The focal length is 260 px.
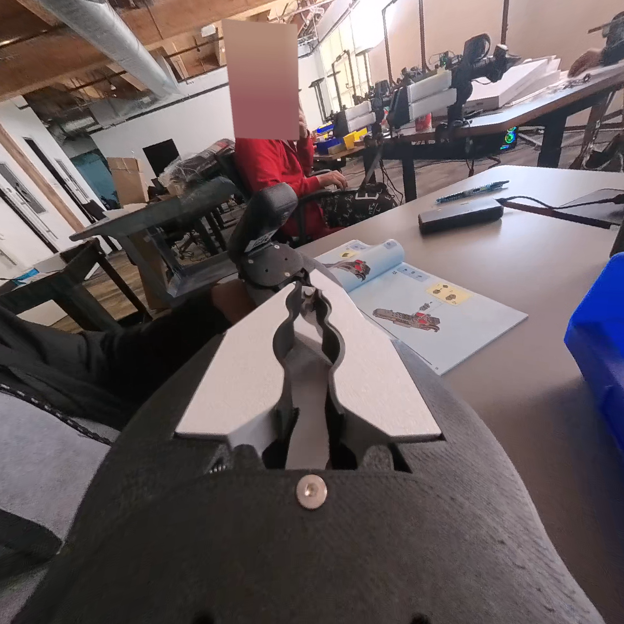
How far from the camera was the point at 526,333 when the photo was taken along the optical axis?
263mm

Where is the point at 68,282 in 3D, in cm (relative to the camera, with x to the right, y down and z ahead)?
(-122.4, -15.0, 131.7)

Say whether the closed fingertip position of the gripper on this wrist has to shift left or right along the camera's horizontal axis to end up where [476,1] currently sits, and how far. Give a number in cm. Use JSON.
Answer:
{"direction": "right", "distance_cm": 208.9}

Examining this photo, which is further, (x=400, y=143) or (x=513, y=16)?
(x=513, y=16)

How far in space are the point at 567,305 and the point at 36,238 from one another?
6.16 m

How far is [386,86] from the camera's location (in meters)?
1.54

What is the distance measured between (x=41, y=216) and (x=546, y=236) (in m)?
6.50

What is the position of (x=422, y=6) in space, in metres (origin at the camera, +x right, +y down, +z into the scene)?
(1.309, -3.633, 3.115)

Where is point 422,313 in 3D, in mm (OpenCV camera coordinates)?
(139, 1, 329)

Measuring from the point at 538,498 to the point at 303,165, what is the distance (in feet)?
5.00

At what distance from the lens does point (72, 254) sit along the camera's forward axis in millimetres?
1755

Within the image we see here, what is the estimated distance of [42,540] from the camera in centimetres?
17.8

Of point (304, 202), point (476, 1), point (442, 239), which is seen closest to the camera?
point (442, 239)

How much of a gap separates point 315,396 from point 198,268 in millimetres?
2480

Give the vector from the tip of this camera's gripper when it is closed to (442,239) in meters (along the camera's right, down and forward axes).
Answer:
(0.229, -0.112, 0.305)

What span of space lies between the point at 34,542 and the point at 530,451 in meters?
0.35

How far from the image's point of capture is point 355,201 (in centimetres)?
122.8

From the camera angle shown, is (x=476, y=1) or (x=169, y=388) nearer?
(x=169, y=388)

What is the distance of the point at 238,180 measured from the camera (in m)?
1.25

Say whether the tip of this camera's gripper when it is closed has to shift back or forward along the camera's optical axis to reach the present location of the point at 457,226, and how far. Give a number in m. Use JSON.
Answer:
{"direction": "forward", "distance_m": 0.318}

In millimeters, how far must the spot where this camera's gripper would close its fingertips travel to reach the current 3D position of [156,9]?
6405

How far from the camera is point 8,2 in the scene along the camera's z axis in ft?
11.27

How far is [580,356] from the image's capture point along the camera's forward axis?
0.20 meters

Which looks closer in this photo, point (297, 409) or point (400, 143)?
point (297, 409)

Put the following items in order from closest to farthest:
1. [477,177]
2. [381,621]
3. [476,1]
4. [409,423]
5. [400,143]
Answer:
[381,621] → [409,423] → [477,177] → [400,143] → [476,1]

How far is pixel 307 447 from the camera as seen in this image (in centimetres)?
24.1

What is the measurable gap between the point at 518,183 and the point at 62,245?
246.71 inches
